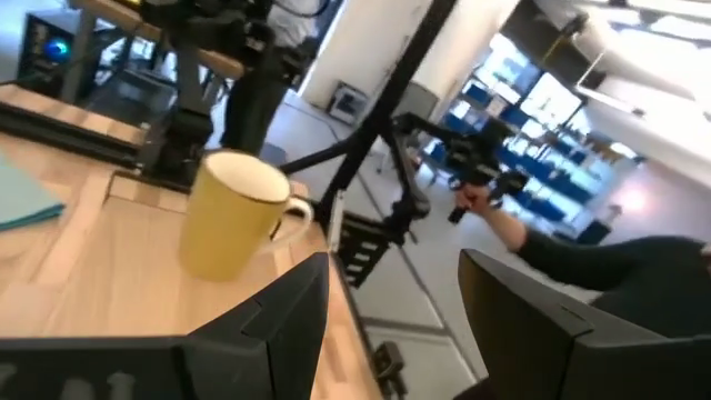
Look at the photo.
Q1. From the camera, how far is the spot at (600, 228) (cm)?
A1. 460.6 cm

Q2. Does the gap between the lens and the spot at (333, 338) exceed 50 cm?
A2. Yes

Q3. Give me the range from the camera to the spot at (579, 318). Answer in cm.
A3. 6.4 cm

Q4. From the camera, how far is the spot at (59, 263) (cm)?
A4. 47.8 cm

